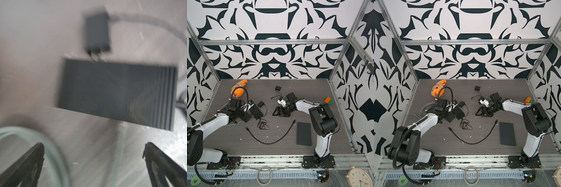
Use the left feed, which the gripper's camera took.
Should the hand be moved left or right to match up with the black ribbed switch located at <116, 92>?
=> right
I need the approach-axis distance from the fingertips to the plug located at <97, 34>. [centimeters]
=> 10 centimeters
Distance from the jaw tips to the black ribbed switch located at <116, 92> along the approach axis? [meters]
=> 0.05 meters
